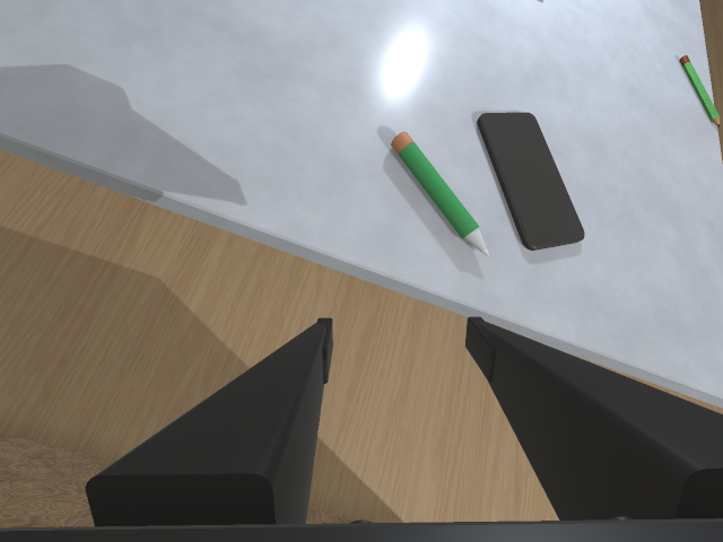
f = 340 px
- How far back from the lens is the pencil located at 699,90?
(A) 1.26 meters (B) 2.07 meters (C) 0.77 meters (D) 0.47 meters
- (D) 0.47 meters
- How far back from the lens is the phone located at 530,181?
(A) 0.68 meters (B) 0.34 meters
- (B) 0.34 meters
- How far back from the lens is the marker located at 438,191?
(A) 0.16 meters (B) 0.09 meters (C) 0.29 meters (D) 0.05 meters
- (C) 0.29 meters
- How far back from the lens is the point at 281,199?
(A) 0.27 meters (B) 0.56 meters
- (A) 0.27 meters
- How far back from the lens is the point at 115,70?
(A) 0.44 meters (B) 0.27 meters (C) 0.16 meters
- (B) 0.27 meters
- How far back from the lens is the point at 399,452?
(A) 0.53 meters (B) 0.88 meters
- (B) 0.88 meters
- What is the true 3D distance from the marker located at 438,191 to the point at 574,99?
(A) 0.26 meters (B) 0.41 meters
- (A) 0.26 meters
